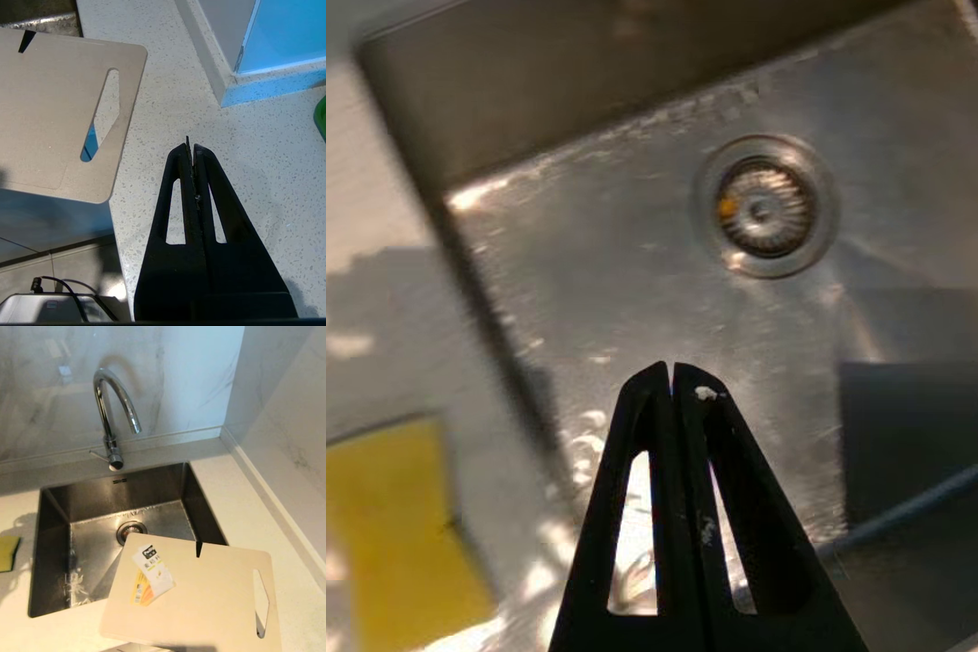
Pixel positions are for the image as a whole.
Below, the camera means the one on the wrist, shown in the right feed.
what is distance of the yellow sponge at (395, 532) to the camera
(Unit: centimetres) 32
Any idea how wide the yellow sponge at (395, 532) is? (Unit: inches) 2
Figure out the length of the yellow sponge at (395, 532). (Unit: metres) 0.10
